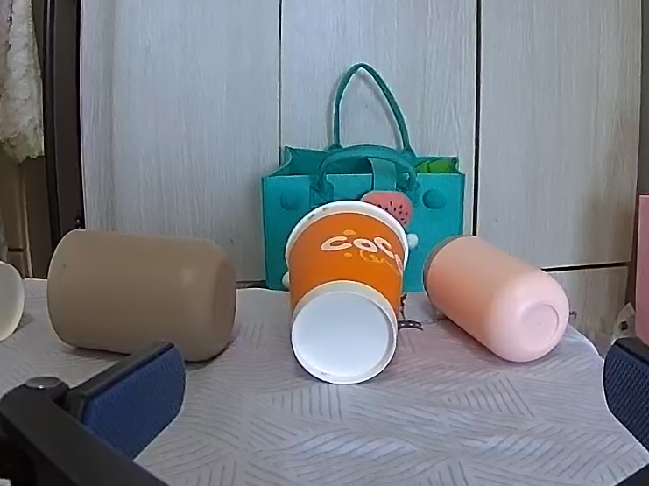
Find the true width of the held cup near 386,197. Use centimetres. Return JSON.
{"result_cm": null}
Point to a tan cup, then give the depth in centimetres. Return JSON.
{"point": [140, 292], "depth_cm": 35.3}
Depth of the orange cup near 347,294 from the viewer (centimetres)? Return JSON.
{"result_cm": 34.9}
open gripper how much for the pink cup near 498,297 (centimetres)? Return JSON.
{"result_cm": 5.8}
